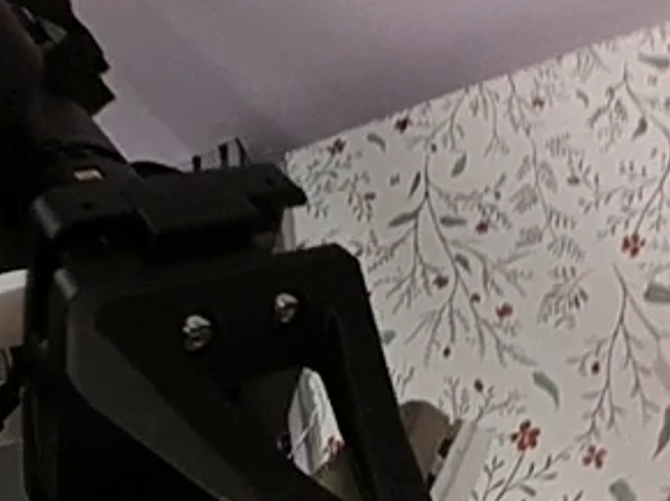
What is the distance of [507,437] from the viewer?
474 mm

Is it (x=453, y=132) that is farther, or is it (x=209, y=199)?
(x=453, y=132)

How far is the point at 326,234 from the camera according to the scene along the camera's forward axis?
64.5 centimetres

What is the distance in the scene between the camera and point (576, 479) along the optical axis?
44.0cm

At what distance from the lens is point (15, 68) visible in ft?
0.64

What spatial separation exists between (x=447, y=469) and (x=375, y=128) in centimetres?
57.8

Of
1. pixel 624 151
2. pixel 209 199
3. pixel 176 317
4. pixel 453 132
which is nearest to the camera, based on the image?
pixel 176 317

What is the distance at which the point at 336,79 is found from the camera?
74.0cm

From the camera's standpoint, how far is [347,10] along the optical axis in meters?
0.69

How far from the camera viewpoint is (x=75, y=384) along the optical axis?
14.3 cm

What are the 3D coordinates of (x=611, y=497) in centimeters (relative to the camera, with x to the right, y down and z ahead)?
(16.1, 14.3, 42.4)

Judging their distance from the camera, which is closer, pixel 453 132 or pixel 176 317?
pixel 176 317

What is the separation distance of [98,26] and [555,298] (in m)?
0.45

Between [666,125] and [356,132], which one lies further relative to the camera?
[356,132]

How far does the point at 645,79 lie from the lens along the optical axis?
63.1 centimetres

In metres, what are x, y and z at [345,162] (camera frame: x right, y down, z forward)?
(0.009, -0.078, 0.695)

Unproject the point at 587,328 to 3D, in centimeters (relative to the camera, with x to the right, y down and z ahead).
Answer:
(16.8, 5.1, 50.2)

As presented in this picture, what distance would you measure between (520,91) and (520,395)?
0.30 metres

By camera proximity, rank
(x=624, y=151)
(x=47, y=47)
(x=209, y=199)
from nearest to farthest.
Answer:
(x=209, y=199) → (x=47, y=47) → (x=624, y=151)

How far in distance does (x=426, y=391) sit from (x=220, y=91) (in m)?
0.37

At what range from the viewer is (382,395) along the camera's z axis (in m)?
0.15

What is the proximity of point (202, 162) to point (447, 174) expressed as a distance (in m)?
0.26

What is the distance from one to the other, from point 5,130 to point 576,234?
445mm
